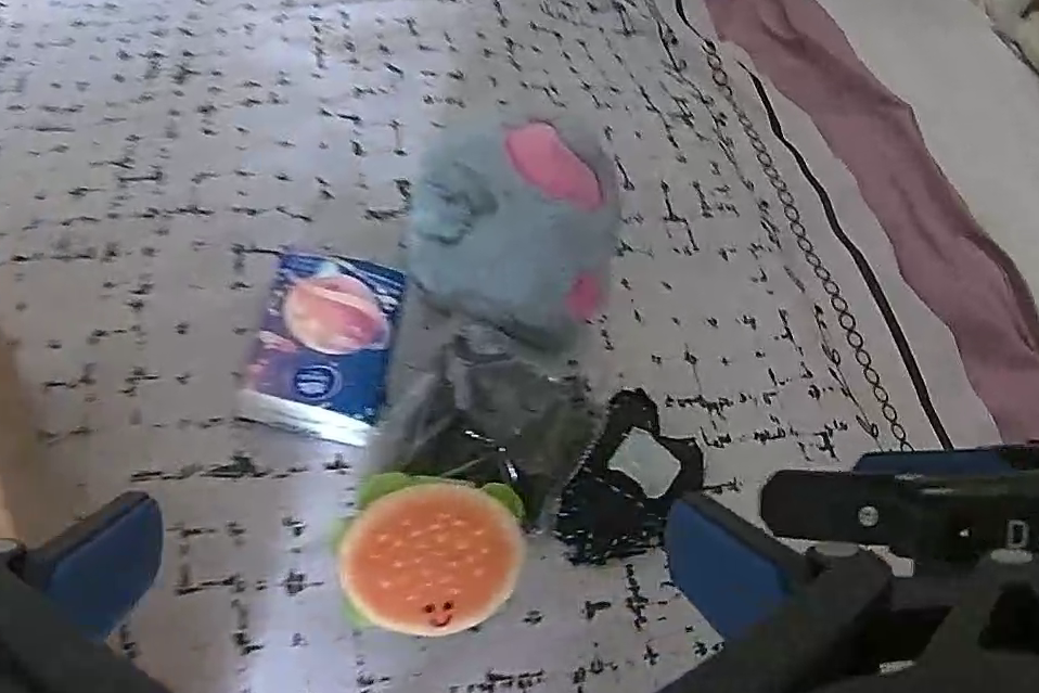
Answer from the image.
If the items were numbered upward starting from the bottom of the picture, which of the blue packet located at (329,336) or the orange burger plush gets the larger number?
The blue packet.
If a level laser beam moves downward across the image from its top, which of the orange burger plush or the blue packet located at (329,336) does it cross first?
The blue packet.
